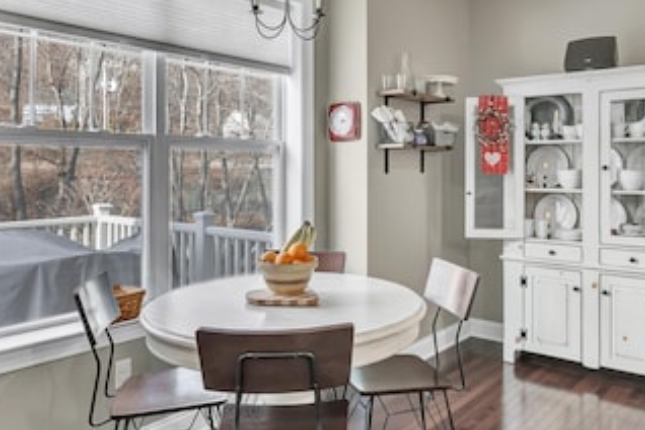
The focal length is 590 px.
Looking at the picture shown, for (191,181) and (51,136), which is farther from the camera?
(191,181)

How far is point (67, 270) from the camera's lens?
9.28ft

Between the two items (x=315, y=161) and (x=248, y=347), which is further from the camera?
(x=315, y=161)

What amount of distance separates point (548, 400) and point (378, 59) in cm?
234

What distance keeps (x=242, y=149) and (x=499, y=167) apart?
1758mm

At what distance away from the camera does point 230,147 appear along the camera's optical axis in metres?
3.44

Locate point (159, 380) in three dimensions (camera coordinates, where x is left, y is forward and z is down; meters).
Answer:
(0.65, 2.57, 0.67)

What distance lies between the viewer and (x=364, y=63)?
145 inches

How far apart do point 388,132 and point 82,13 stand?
1845 millimetres

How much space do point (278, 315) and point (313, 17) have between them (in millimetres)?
2281

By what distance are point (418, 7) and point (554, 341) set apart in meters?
2.51

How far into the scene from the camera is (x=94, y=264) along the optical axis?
292cm

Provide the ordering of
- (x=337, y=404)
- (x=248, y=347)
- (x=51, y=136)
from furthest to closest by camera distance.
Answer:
(x=51, y=136) → (x=337, y=404) → (x=248, y=347)

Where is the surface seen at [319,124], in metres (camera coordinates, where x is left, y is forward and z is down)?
(0.00, 3.84, -0.59)

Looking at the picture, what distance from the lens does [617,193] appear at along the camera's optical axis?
3636 mm

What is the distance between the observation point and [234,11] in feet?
11.0

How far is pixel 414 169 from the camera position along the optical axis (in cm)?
418

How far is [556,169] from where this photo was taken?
13.1 feet

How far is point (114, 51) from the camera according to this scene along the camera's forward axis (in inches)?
115

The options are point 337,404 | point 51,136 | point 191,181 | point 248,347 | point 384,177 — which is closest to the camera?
point 248,347

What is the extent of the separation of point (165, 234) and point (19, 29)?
3.66ft

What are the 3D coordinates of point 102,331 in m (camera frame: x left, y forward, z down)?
(0.87, 2.55, 0.46)

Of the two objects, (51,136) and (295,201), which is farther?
(295,201)
